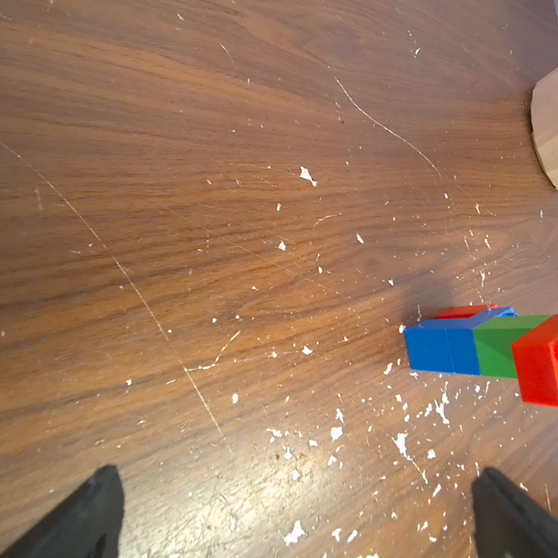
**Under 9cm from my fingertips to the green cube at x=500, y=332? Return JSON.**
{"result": false}

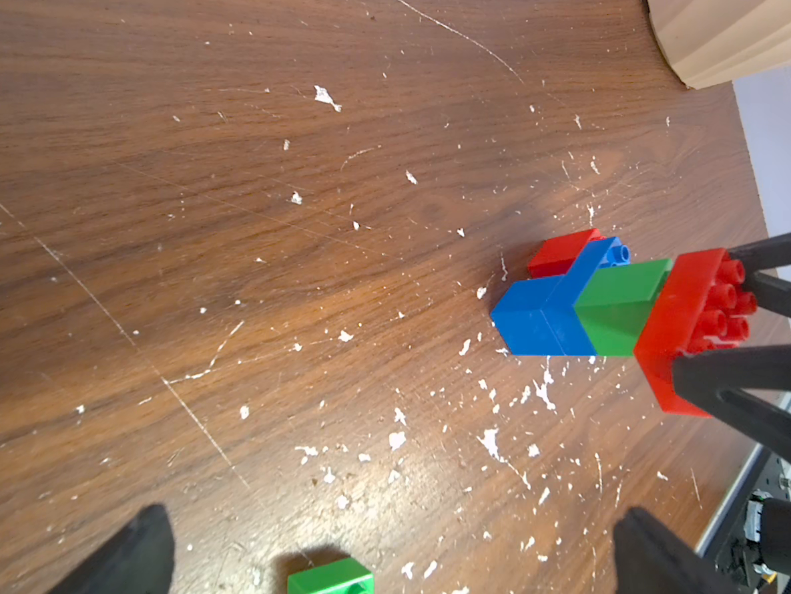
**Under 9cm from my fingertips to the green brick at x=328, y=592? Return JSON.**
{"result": false}

